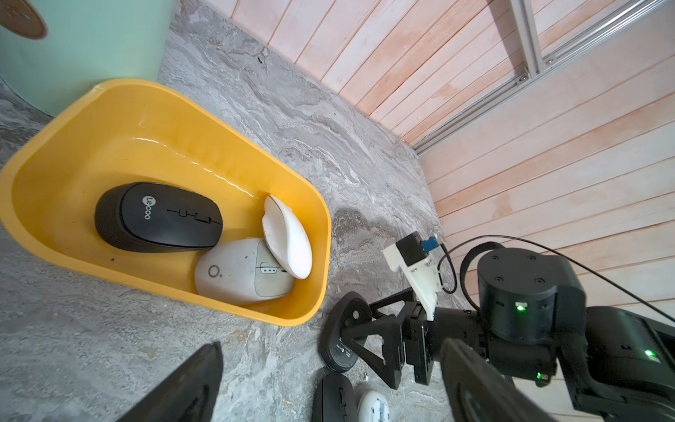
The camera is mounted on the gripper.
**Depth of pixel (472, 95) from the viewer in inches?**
26.9 inches

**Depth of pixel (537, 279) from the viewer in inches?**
7.3 inches

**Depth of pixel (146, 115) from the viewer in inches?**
9.0 inches

